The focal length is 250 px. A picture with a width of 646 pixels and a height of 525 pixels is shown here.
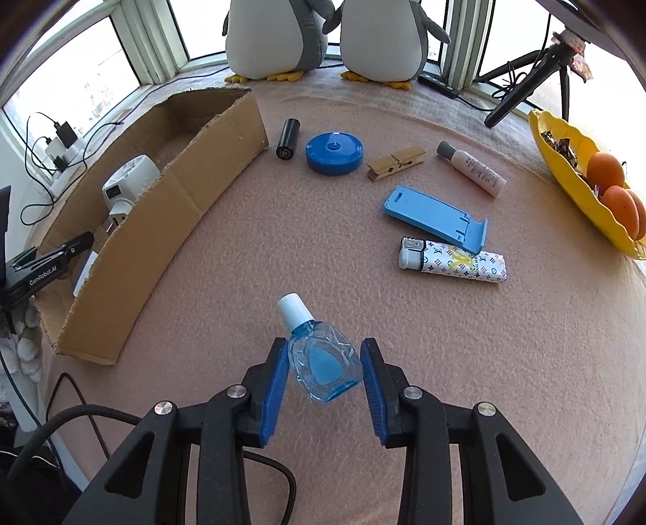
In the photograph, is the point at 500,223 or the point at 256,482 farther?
the point at 500,223

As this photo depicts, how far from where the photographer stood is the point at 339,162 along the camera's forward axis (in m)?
0.19

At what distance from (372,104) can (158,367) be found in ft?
1.14

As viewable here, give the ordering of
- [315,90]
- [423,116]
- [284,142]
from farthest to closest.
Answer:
[315,90], [423,116], [284,142]

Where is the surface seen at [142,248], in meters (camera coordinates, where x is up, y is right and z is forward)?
(0.022, -0.126, 0.138)

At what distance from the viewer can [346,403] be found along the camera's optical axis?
0.433ft

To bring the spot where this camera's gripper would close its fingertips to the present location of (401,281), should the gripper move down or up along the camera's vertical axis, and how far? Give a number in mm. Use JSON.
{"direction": "up", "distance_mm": 36}

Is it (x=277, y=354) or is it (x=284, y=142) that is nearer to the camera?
(x=277, y=354)

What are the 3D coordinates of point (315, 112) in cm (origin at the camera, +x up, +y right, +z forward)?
(19.3, -1.0, 24.0)

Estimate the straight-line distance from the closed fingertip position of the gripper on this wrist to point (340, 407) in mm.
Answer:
38

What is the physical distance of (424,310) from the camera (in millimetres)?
149

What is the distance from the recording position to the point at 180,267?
0.17 m

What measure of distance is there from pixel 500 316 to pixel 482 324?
0.02m

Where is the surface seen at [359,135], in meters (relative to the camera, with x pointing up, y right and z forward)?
(0.146, 0.036, 0.218)

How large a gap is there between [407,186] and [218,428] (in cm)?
20.3

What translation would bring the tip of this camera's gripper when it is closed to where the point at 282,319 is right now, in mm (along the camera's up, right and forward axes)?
(12, -28, 25)

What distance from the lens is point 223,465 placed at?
0.149 ft

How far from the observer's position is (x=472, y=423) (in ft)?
0.20

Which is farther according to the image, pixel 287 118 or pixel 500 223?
pixel 287 118

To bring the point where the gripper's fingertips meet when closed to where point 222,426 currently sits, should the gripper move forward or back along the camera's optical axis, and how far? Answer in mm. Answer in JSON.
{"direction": "back", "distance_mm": 70}

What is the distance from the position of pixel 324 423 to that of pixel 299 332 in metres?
0.06

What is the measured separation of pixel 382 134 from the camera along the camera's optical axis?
21.8cm

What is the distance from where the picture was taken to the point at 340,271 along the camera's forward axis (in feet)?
0.54

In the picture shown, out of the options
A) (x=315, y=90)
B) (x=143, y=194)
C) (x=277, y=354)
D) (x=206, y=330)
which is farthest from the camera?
(x=315, y=90)

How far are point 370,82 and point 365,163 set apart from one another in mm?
202

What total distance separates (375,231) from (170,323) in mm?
165

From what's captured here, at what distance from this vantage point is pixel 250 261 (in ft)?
0.56
